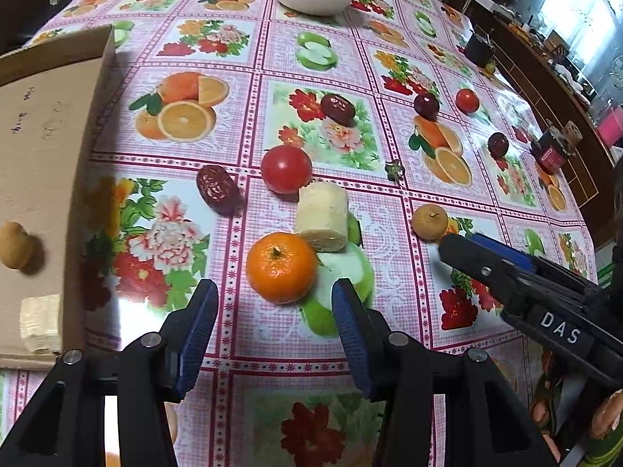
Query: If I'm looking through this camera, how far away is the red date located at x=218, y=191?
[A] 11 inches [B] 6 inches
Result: [B]
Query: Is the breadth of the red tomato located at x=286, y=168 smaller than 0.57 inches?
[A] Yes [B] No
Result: [B]
